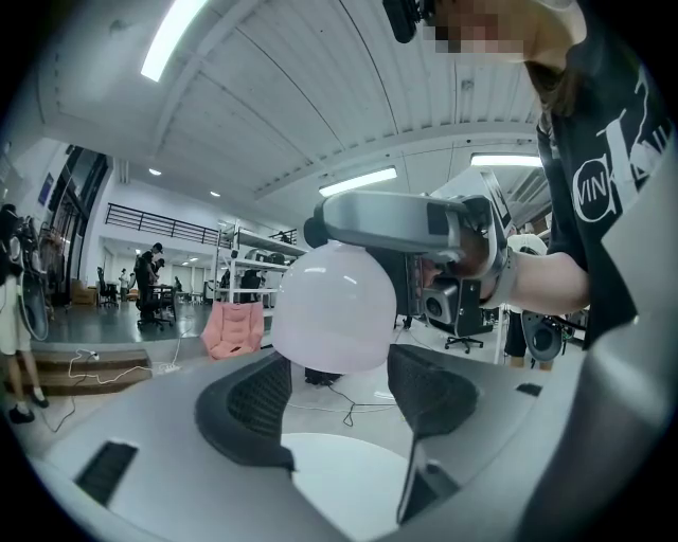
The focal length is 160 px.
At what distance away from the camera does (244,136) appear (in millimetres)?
1471

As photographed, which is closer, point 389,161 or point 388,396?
point 388,396

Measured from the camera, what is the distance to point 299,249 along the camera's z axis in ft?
10.373

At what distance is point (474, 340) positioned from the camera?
2.281 metres

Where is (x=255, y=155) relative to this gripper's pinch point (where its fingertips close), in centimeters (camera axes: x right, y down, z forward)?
(-121.0, -170.7, 172.6)

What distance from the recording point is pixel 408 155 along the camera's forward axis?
189.1 cm

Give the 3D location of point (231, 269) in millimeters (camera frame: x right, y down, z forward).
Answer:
(-1414, -13, 1852)

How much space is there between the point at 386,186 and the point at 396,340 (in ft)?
9.792

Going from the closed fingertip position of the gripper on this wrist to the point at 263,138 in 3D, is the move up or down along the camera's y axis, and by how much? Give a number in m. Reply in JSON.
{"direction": "up", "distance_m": 1.738}

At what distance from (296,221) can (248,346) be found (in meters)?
3.576

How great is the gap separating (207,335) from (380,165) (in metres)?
3.097

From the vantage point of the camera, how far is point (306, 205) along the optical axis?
11.150 feet

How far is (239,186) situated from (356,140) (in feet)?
7.328

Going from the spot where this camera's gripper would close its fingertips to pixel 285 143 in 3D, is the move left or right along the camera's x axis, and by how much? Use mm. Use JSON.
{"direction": "left", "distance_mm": 723}

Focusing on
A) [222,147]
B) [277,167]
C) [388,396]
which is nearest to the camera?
[388,396]

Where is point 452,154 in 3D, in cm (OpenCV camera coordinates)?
(162.8, -168.6, 171.6)

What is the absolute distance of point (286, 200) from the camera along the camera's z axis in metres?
3.117

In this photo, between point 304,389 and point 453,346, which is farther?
point 453,346

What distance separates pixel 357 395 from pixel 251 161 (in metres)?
3.292

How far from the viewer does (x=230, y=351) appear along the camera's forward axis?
1.301m

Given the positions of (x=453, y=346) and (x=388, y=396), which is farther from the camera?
(x=453, y=346)

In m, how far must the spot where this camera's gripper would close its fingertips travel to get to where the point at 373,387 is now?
1.824

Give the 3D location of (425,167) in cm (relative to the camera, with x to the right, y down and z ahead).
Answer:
(135.6, -163.9, 211.1)

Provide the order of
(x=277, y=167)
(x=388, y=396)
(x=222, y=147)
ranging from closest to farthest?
(x=388, y=396), (x=222, y=147), (x=277, y=167)

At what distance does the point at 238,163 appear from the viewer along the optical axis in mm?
1929

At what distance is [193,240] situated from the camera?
17.628 feet

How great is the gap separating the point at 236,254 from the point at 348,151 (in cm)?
205.2
